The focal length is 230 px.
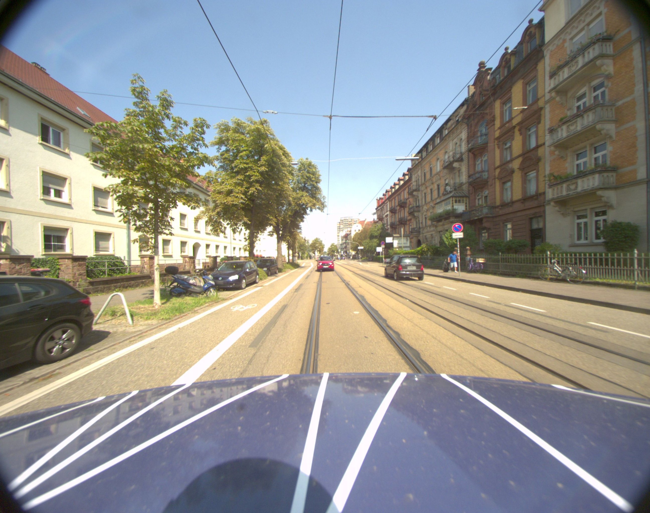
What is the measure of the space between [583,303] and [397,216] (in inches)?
1851

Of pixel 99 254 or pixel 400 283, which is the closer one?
pixel 400 283

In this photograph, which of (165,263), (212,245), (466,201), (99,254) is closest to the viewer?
(99,254)

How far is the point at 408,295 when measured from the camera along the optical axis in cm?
860

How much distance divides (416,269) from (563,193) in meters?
12.1

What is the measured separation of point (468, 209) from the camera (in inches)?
970

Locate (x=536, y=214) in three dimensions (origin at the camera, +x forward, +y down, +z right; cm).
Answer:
(1796, -354, 1654)

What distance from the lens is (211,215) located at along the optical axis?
1459 cm

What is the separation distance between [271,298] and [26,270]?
7499mm

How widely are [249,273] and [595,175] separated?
67.9 ft

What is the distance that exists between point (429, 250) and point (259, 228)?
697 inches

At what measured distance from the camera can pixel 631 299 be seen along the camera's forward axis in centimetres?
698

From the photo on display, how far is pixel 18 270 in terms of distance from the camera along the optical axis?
6878mm

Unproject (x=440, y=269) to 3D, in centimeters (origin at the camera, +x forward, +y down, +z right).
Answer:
(1985, 92, 997)

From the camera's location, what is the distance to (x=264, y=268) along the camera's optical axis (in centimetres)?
1941

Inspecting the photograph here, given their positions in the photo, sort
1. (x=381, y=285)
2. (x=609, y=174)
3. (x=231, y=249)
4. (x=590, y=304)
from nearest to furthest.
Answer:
(x=590, y=304) < (x=381, y=285) < (x=609, y=174) < (x=231, y=249)

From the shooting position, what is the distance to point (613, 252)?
36.5 feet

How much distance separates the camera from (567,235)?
15.7 meters

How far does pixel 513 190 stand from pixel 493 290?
15.7 m

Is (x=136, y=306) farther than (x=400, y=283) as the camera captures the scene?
No

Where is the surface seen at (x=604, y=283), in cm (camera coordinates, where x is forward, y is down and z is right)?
(881, 96, 1075)

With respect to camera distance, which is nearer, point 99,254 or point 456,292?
point 456,292

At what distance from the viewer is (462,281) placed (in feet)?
43.6
